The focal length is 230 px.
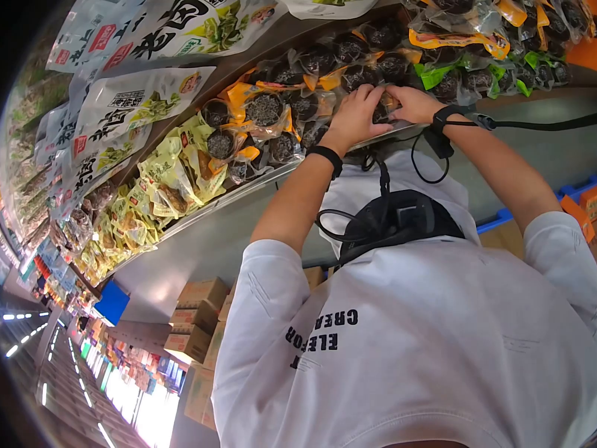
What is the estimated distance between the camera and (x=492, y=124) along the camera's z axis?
0.154 m

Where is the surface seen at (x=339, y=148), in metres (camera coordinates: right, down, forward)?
(0.071, -0.136, 0.391)

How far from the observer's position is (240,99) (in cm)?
47.4

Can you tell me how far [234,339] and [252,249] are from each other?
0.116m

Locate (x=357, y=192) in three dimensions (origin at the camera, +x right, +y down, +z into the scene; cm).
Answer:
(13.9, -7.5, 53.0)

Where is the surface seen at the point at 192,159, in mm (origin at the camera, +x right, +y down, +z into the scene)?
(-290, -171, 552)

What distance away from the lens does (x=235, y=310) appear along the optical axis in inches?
9.53

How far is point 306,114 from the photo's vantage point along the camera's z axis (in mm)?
496

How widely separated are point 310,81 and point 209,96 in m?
0.235

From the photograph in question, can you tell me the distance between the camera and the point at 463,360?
0.384 feet

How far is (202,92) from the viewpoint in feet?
1.315

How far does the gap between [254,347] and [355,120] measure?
0.401 metres

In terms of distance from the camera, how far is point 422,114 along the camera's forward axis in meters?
0.344

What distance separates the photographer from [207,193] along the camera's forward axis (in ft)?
2.002

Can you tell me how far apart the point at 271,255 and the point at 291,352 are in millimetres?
117

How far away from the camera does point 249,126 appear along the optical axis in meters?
0.533
